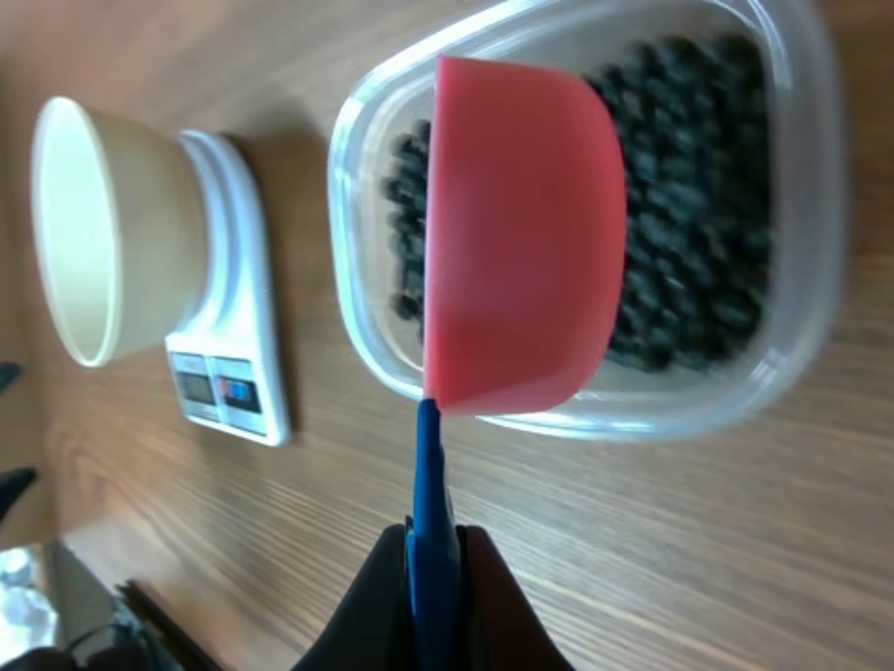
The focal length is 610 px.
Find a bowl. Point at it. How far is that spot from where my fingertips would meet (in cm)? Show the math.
Where the fingertips would meet: pixel (437, 556), depth ≈ 9.5 cm
Bowl: pixel (116, 194), depth ≈ 32.4 cm
Ahead = object depth - fingertip depth = 32.4 - 9.5 = 22.9 cm
Right of the fingertips ≈ -17.4 cm
Down from the fingertips ≈ -11.0 cm
Straight-line distance = √(ahead² + right² + down²) = √(22.9² + (-17.4)² + (-11.0)²) = 30.8 cm
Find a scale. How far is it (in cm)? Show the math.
Location: (224, 351)
Opposite edges: (197, 132), (233, 433)
Span in pixels = √((233 - 197)² + (433 - 132)²) = 303 px
Physical span ≈ 21.5 cm
Distance from the camera = focal length · physical span / span in pixels = 610 · 21.5 / 303 = 43.3 cm
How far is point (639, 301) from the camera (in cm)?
17.4
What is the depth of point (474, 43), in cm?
18.8
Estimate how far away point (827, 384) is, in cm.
18.4
